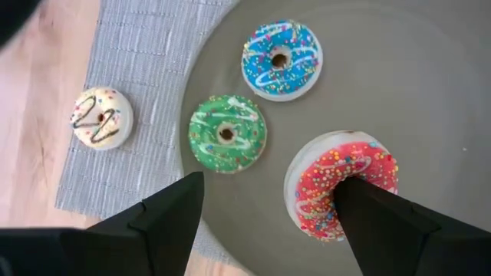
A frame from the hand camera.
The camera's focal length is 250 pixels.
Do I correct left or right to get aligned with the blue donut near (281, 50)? right
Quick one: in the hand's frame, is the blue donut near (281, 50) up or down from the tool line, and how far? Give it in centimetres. Shift 5.6 cm up.
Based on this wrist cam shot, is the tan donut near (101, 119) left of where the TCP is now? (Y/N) Y.
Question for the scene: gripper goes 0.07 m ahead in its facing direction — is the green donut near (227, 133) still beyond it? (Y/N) N.
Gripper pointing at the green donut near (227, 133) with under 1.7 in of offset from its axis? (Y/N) Y.
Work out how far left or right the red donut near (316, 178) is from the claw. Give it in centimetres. 1.6 cm right.
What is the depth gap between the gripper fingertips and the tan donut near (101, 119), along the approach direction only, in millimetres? It's 80 mm.
